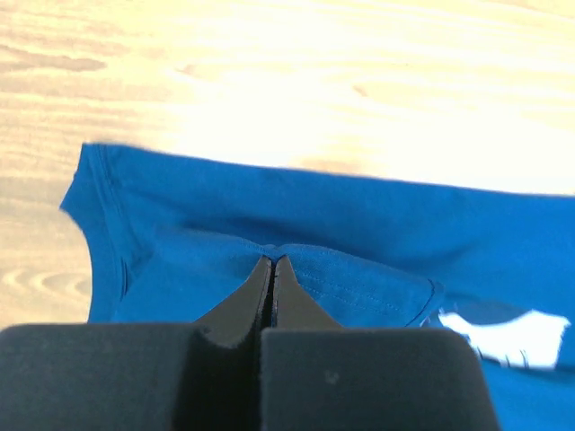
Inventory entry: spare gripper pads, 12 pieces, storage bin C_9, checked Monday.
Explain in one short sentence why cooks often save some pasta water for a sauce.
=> Its starch helps thicken the sauce and makes it cling to the pasta.
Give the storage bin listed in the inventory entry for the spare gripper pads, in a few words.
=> Storage bin C_9
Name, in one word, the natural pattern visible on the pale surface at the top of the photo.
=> Grain
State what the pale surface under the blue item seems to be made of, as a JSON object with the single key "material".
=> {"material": "wood"}
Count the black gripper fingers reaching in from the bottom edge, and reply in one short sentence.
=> There are two black gripper fingers.
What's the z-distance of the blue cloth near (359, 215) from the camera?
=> Maybe 251 millimetres.
